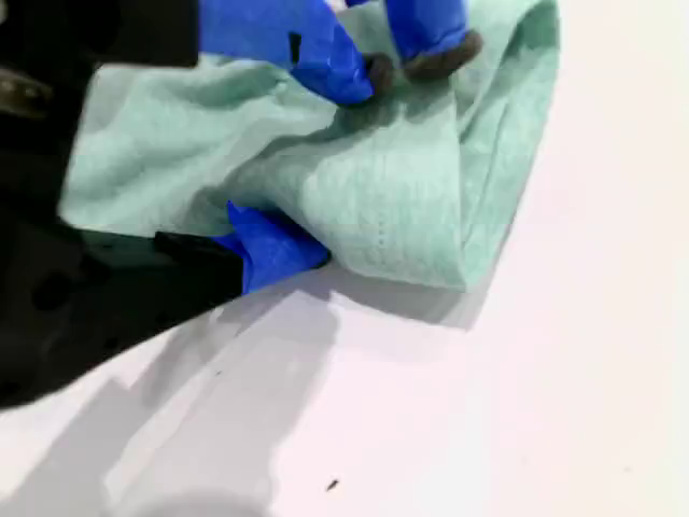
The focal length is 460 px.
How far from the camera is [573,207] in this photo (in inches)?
5.97

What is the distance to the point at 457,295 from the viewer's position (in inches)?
5.55

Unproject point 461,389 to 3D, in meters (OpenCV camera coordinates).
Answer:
(0.024, 0.041, 0.123)

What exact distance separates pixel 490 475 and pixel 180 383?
0.302 feet

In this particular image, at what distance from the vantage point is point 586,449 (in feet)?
0.360

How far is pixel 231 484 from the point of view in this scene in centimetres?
12.1

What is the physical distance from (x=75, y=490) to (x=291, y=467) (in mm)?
61

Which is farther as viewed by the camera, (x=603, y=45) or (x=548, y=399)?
(x=603, y=45)

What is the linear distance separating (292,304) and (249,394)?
32 millimetres

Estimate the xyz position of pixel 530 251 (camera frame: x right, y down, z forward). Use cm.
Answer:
(5.0, 0.1, 14.5)

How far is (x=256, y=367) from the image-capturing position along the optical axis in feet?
0.457

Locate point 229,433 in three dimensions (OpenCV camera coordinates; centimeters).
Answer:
(-3.8, 5.6, 12.9)

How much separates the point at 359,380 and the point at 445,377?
0.024 metres

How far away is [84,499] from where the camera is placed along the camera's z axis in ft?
0.416

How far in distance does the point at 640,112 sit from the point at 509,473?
0.143 meters

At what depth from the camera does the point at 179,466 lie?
12.7 cm

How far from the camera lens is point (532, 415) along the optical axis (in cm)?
11.6

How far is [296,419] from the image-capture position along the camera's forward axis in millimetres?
127

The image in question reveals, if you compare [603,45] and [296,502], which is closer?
[296,502]

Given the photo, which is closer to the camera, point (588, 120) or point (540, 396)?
point (540, 396)

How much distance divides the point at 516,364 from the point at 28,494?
13.8 cm
